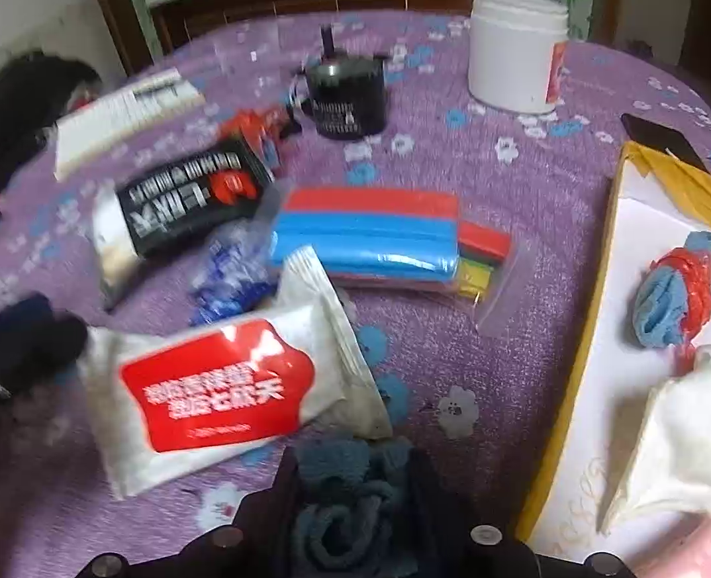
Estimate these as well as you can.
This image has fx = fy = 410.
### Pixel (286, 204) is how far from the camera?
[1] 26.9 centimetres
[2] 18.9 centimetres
2

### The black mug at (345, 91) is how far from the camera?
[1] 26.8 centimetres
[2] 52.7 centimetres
1

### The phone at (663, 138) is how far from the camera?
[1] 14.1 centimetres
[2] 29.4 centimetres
2

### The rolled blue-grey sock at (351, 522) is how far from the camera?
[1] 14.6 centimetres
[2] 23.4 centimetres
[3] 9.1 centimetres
3

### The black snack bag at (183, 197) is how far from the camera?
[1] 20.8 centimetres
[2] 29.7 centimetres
1

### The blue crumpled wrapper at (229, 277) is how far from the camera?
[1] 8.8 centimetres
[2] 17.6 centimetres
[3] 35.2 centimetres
2

